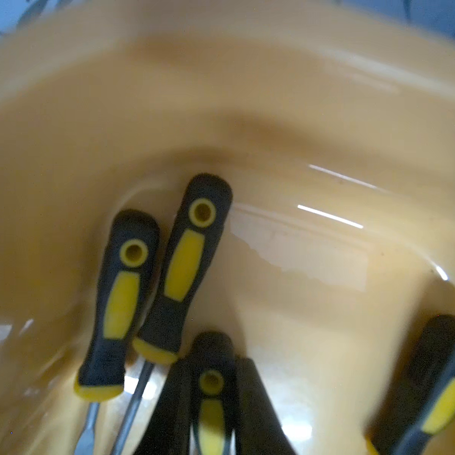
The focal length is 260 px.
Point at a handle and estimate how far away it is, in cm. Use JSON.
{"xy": [123, 288], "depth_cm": 8.5}
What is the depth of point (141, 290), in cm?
8.7
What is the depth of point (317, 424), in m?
0.104
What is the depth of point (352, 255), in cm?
9.0
